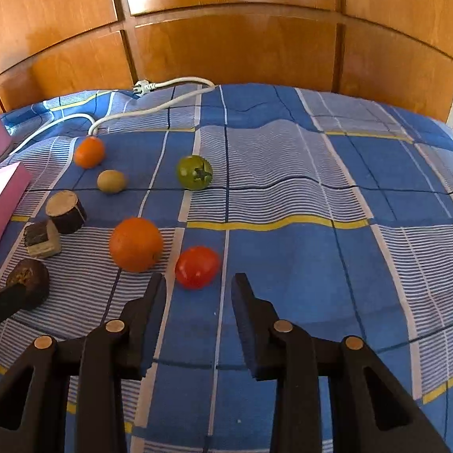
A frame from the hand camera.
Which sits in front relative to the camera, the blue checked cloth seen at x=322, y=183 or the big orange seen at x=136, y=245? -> the big orange
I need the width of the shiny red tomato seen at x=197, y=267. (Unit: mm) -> 27 millimetres
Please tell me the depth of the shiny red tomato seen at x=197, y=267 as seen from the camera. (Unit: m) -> 0.149 metres
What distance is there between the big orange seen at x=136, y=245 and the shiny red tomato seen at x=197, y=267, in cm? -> 4.3 centimetres
